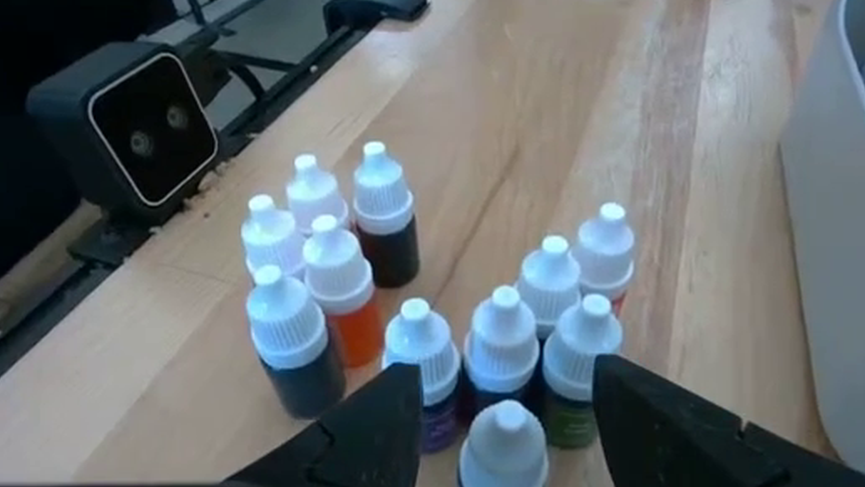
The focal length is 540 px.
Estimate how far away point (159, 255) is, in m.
0.192
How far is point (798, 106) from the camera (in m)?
0.206
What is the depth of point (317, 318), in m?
0.130
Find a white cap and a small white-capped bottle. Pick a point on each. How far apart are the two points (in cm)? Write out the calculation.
White cap: at (419, 345), depth ~ 11.3 cm
Small white-capped bottle: at (501, 454), depth ~ 9.8 cm
Offset in the image plane ~ 2.4 cm
Depth offset = 11.3 - 9.8 = 1.5 cm
Distance = sqrt(offset in the image plane**2 + depth offset**2) = sqrt(2.4**2 + 1.5**2) = 2.8 cm
